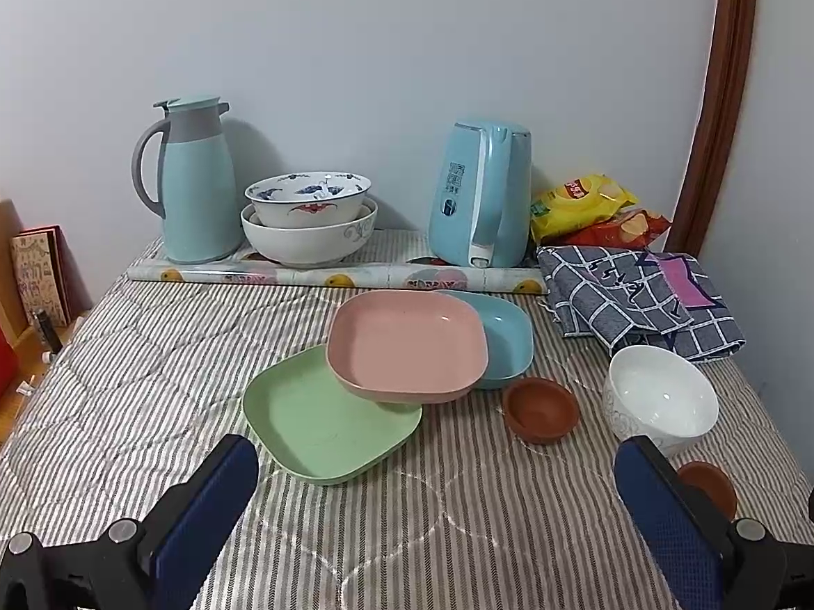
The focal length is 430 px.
> Does a 26 centimetres opening suffice to grasp the blue electric kettle at x=481, y=204 across its width? Answer in JSON.
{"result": true}
> Please work out how wide the pink plate at x=400, y=346 is. In cm, please. Answer in JSON.
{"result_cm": 14}
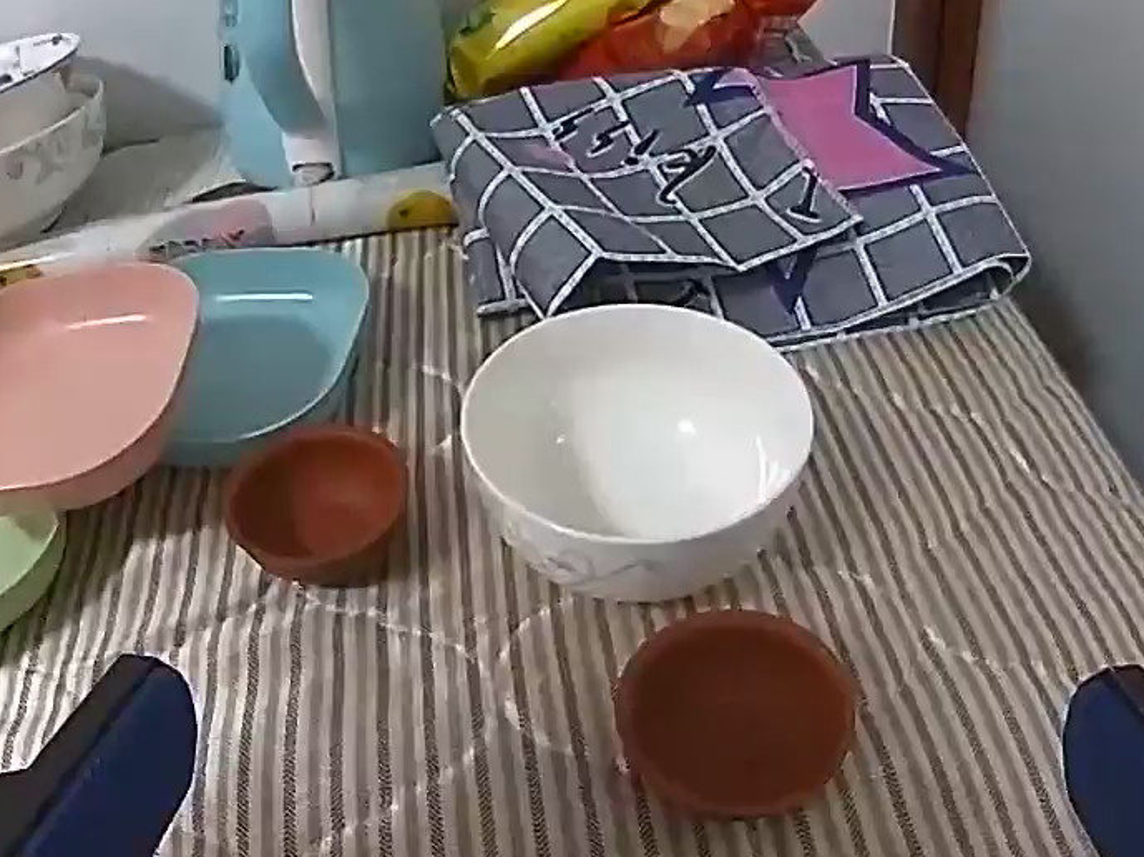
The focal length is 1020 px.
> Does a 7 centimetres opening suffice to grasp the white bowl at x=633, y=445 across its width? Answer in JSON.
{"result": false}
